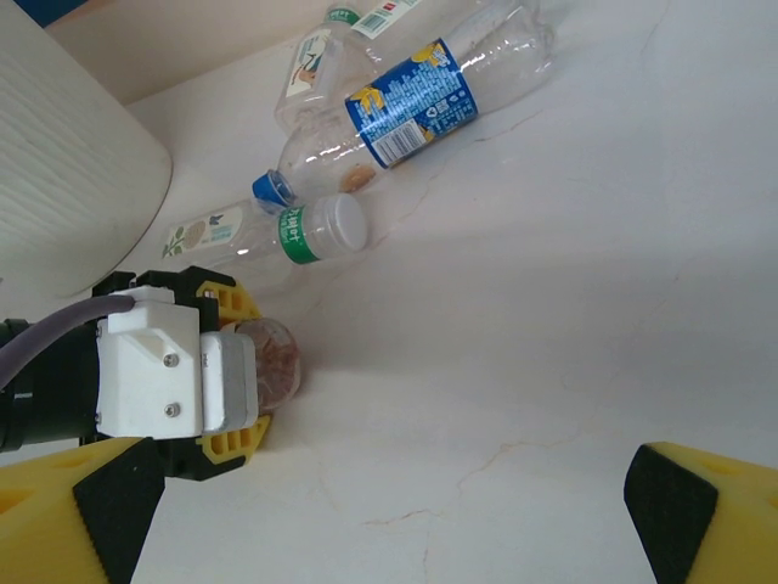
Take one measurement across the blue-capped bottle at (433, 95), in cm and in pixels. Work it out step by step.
True size ≈ 22.2 cm
Edge pixels: (268, 203), (543, 24)
Size in the image = √((543 - 268)² + (203 - 24)²) = 328 px
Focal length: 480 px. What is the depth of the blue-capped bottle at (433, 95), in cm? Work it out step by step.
Depth = focal length · true size / size in the image = 480 · 22.2 / 328 = 32.5 cm
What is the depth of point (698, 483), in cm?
7.3
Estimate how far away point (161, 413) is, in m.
0.195
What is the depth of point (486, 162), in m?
0.324
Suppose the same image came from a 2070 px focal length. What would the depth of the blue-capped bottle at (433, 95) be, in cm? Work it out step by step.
Depth = focal length · true size / size in the image = 2070 · 22.2 / 328 = 140.1 cm
